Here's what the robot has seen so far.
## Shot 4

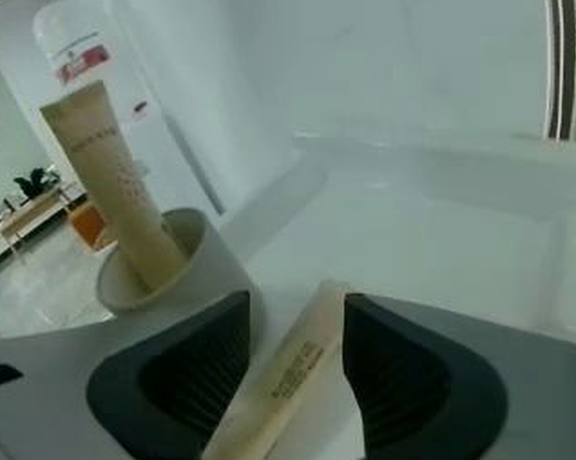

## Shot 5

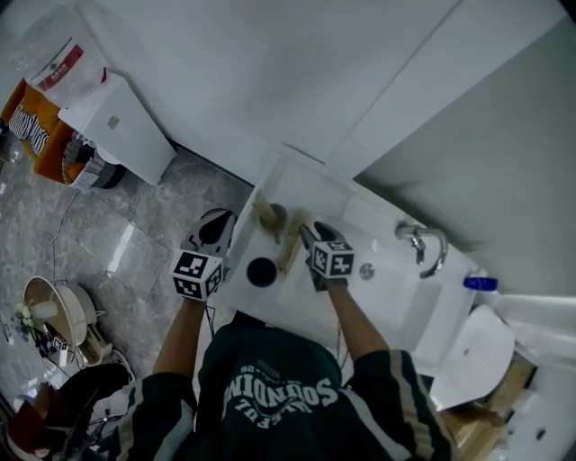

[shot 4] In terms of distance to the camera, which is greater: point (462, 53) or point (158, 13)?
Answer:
point (158, 13)
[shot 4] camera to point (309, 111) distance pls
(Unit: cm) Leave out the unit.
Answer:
33.1
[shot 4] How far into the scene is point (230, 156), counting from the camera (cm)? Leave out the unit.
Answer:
67.8
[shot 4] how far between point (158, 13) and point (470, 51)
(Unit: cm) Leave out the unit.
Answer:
64.2
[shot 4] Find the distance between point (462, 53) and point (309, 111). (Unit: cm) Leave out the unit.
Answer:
21.2
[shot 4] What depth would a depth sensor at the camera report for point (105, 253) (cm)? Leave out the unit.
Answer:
118.4
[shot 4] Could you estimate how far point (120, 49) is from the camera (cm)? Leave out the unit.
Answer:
71.2
